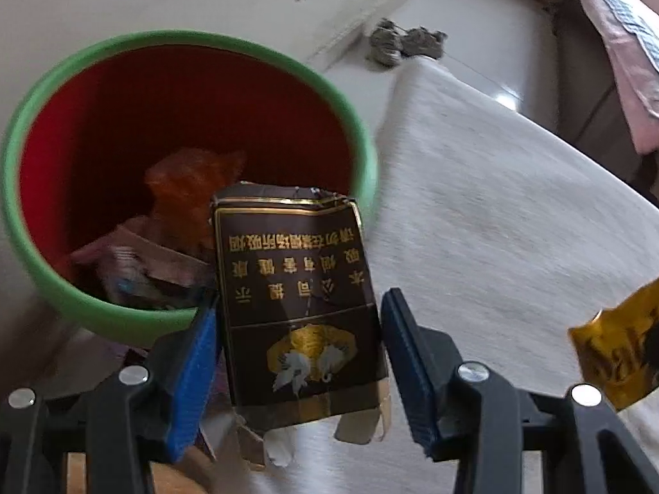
What does the brown printed wrapper at (306, 356) measure across? No need to be exact.
Answer: ~5 cm
Depth estimate for the yellow snack bag, please. No need to be exact.
Answer: ~11 cm
